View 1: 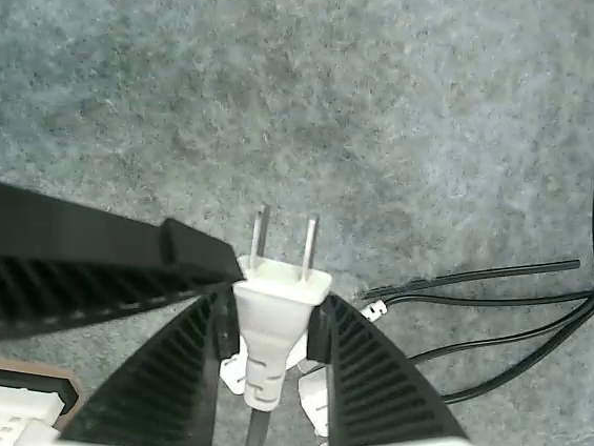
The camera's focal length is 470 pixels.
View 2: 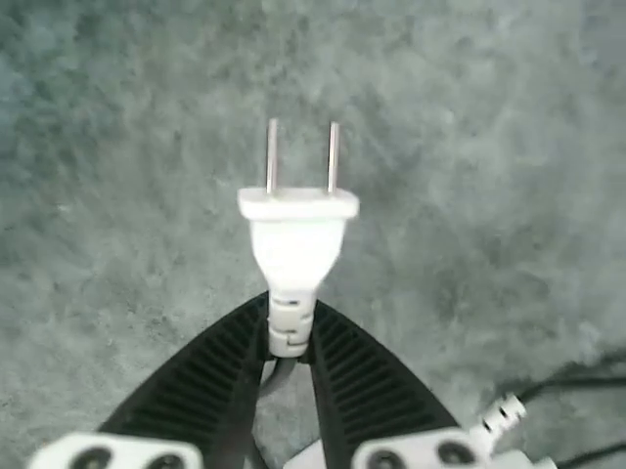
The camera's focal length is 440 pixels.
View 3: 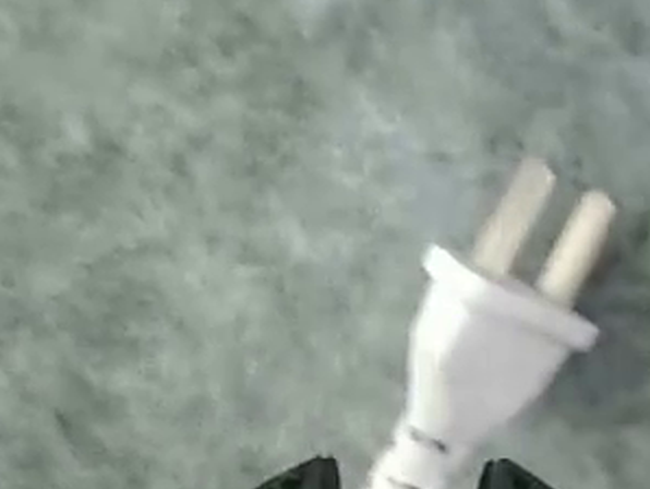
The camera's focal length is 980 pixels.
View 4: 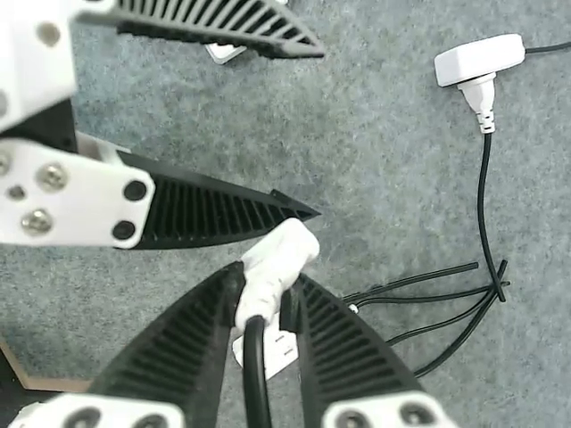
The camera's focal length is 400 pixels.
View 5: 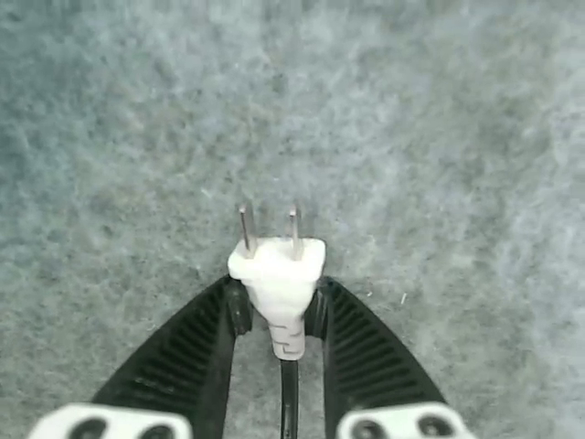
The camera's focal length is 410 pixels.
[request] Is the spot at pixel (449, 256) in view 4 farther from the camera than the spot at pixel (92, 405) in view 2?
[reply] yes
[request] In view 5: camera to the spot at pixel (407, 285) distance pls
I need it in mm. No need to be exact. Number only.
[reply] 118
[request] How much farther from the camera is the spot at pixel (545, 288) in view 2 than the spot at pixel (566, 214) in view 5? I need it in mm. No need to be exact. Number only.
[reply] 31
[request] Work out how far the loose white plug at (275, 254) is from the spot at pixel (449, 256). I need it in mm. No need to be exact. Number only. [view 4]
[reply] 223
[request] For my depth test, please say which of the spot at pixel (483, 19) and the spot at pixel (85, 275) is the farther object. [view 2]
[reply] spot at pixel (85, 275)
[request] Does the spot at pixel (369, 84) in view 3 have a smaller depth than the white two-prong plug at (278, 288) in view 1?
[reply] no
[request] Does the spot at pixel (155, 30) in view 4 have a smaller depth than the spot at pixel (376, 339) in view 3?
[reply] yes
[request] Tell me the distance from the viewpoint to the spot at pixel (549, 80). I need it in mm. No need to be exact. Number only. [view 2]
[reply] 115
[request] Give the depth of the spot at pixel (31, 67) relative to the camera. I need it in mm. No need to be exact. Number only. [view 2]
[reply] 114
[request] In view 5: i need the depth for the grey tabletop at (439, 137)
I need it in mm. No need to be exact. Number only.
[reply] 99
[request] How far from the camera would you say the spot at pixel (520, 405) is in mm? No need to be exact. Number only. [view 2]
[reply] 154
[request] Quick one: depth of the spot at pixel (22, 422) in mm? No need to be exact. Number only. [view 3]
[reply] 170
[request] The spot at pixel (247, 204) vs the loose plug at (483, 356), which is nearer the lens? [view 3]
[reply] loose plug at (483, 356)
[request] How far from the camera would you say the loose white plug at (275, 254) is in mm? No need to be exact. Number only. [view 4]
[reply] 114
